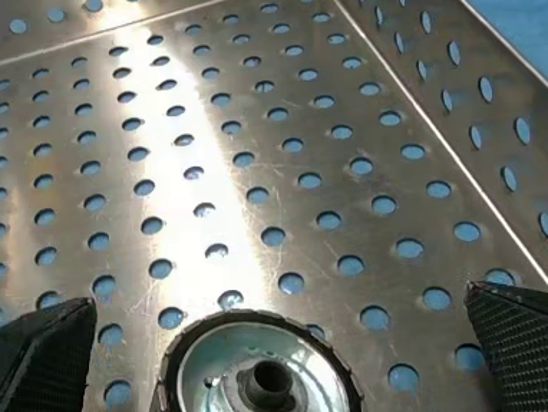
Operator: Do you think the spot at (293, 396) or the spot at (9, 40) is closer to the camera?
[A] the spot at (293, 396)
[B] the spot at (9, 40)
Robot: [A]
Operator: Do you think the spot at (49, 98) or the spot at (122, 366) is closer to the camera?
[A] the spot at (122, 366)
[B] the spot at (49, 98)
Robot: [A]
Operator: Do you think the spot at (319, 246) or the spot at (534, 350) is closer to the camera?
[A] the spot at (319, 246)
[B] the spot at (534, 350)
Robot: [B]
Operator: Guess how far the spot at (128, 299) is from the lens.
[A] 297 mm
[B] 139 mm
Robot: [B]
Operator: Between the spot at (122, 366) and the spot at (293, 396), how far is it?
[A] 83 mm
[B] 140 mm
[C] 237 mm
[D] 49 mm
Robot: [D]
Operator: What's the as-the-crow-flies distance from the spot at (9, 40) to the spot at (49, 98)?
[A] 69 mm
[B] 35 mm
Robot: [B]
